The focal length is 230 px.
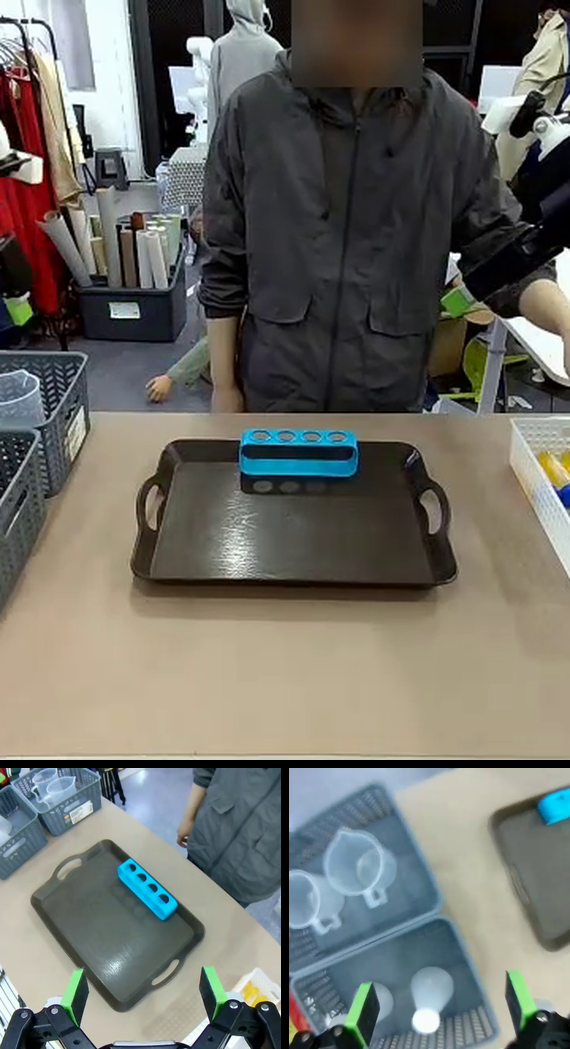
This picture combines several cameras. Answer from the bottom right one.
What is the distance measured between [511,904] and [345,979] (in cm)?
37.6

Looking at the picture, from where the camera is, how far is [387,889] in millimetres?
445

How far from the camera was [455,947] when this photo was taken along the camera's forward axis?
0.444 meters

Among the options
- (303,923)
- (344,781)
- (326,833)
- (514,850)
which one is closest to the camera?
(303,923)

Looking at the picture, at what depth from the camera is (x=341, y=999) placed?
462mm

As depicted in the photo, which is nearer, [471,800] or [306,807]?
[471,800]

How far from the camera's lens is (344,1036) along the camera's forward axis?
8.7cm

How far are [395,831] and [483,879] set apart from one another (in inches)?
7.60

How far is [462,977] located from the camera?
1.462 ft

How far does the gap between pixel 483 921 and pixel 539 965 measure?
15.5 cm

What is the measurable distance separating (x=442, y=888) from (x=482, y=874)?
0.080m

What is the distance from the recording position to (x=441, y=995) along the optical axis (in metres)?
0.379

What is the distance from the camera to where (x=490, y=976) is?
17.63 inches

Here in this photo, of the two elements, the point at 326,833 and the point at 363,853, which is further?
the point at 363,853

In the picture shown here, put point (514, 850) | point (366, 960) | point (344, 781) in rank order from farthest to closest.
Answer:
1. point (344, 781)
2. point (366, 960)
3. point (514, 850)

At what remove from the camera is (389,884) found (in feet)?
1.425

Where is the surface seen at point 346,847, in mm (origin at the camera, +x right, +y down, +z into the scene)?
(-140, -105, 372)

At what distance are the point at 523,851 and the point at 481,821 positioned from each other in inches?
3.91

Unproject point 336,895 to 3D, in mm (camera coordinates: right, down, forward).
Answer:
(-176, -25, 420)

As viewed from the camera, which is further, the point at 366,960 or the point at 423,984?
the point at 366,960

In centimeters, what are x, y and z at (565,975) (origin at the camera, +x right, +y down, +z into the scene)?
(29.6, 14.2, 43.4)

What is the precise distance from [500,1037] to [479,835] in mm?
431

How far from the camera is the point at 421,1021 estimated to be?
0.315 m
